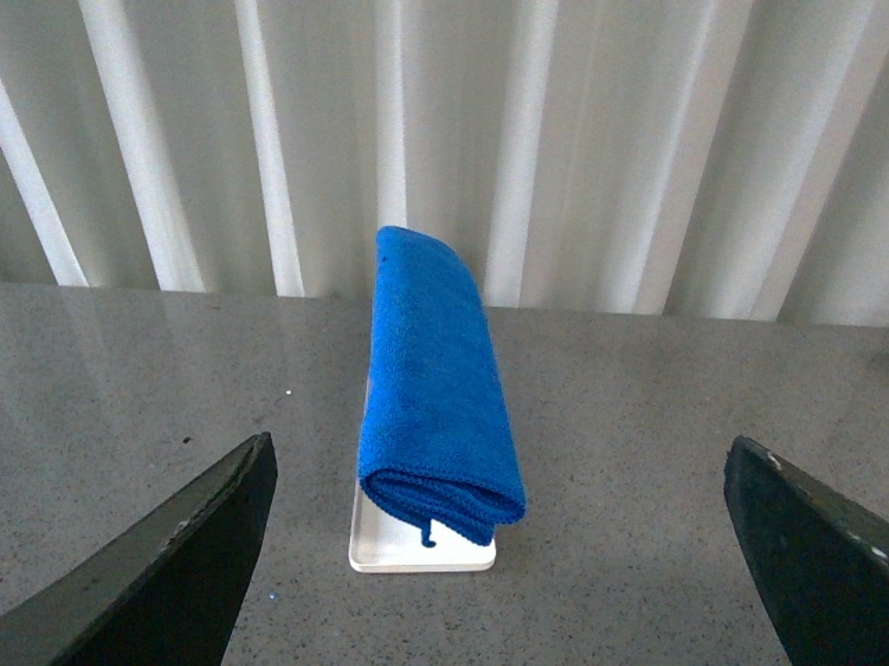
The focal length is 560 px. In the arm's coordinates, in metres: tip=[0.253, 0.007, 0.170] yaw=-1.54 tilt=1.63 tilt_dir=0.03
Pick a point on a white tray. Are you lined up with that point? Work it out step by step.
White tray: at (384, 544)
Where the gripper would land if it went straight down: below the image
Offset right in the image ≈ -0.045 m
Offset up in the image ≈ 0.214 m
Image right, in the arm's axes = (cos(yaw), sin(yaw)) = (cos(-1.54), sin(-1.54)) = (0.031, -1.000)
Image up, in the arm's axes = (-sin(yaw), cos(yaw)) = (1.000, 0.031)
Move = offset right · image right + offset up · image up = -0.045 · (0.031, -1.000) + 0.214 · (1.000, 0.031) = (0.213, 0.052) m
Target = tip + move = (0.253, 0.007) + (0.213, 0.052) = (0.466, 0.059) m
Distance to move = √(0.213² + 0.052²) = 0.219 m
Lined up (within 0.02 m)? 0.219 ≥ 0.02, so no
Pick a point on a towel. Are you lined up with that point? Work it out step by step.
Towel: at (436, 451)
Where the gripper would land if it went straight down: below the image
Offset right in the image ≈ -0.009 m
Offset up in the image ≈ 0.171 m
Image right, in the arm's axes = (cos(yaw), sin(yaw)) = (cos(-1.54), sin(-1.54)) = (0.031, -1.000)
Image up, in the arm's axes = (-sin(yaw), cos(yaw)) = (1.000, 0.031)
Move = offset right · image right + offset up · image up = -0.009 · (0.031, -1.000) + 0.171 · (1.000, 0.031) = (0.171, 0.014) m
Target = tip + move = (0.253, 0.007) + (0.171, 0.014) = (0.424, 0.021) m
Distance to move = √(0.171² + 0.014²) = 0.172 m
Lined up (within 0.02 m)? 0.172 ≥ 0.02, so no
